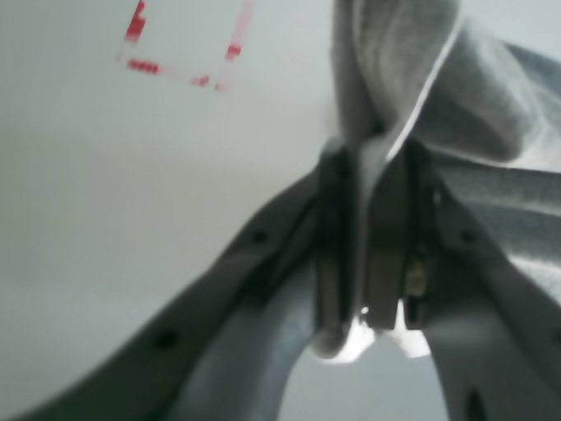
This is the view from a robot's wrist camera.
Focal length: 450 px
Q1. What's the camera's distance to the red rectangle at [185, 3]? Use inches. Just the number.
A1. 14.8

Q2. Length of the straight line joining the point at [14, 154] and the red rectangle at [185, 3]? Use inches. Just the number.
A2. 6.6

Q3. How far back from the lens is the point at [14, 154]? Use inches. Just the number.
A3. 13.2

